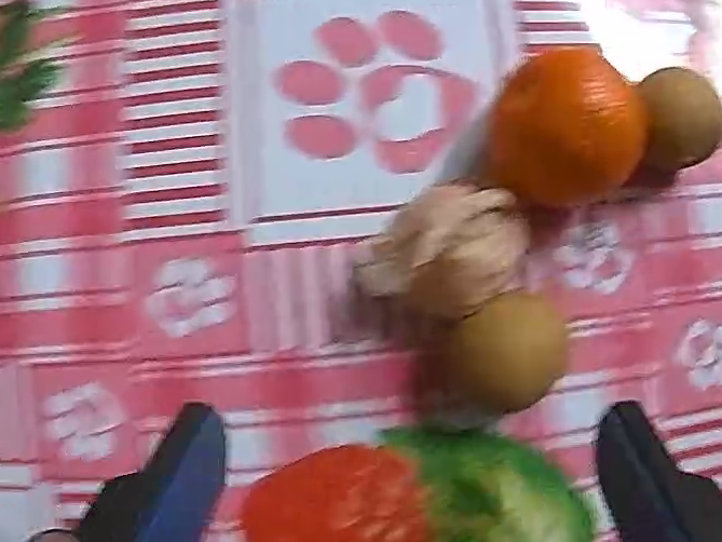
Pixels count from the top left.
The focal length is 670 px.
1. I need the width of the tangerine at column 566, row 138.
3.5 cm
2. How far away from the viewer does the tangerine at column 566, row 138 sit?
13.5 cm
